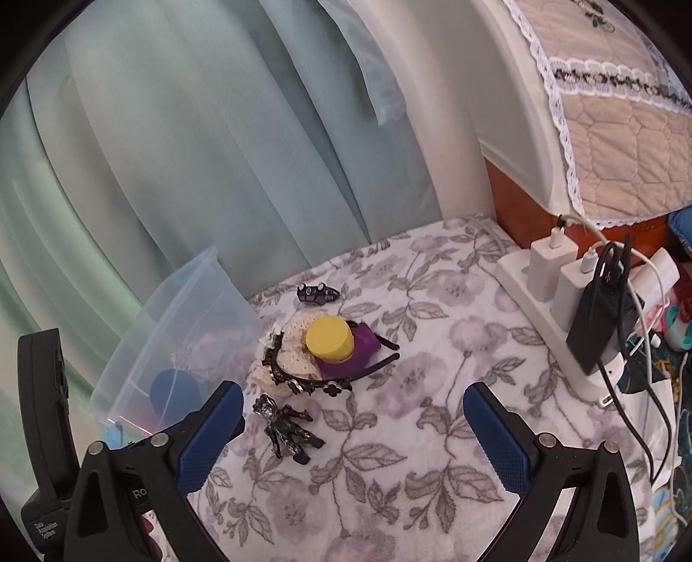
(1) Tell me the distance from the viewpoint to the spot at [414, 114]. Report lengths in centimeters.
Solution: Looks like 30.0 centimeters.
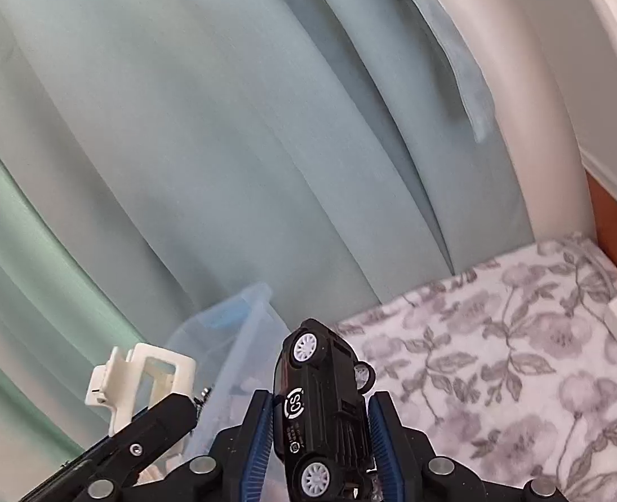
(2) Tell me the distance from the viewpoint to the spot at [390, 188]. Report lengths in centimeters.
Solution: Looks like 36.9 centimeters.
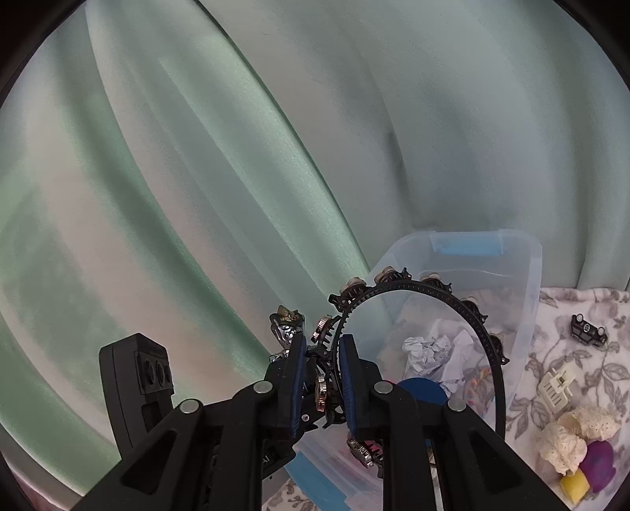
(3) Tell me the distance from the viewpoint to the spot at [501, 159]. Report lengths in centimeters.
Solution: Looks like 24.9 centimeters.
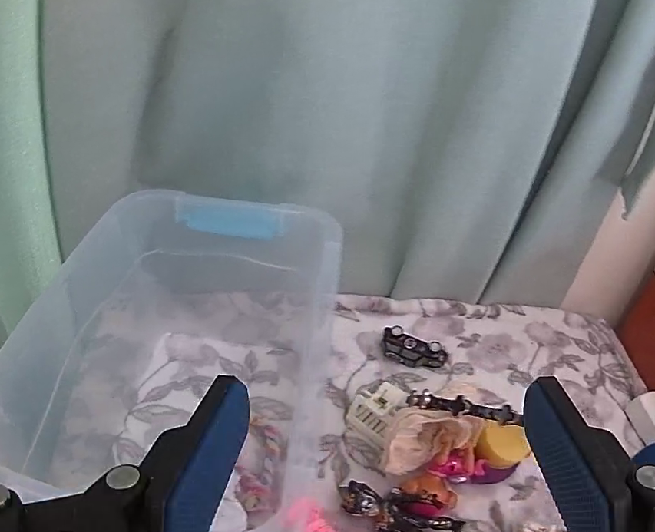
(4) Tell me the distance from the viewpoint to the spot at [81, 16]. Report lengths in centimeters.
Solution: Looks like 29.0 centimeters.
